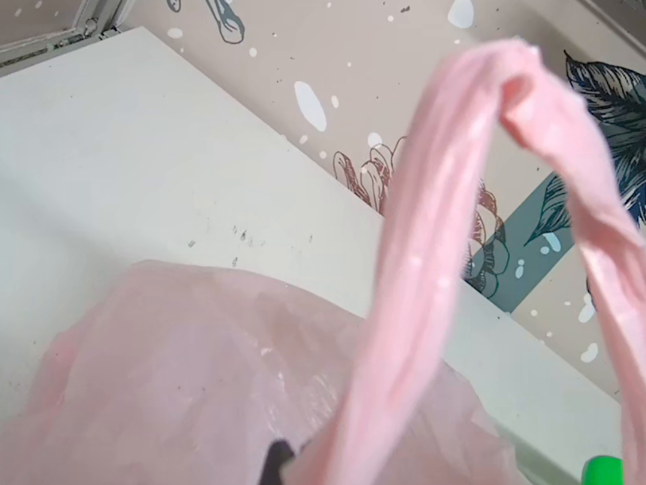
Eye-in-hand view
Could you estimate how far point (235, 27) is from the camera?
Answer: 0.627 metres
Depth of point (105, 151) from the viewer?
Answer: 0.438 metres
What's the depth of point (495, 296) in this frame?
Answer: 0.745 metres
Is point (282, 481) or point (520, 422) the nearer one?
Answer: point (282, 481)
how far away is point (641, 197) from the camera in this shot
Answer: 0.662 metres
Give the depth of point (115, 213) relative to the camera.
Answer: 0.400 metres
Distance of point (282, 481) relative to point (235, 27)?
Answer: 0.618 metres
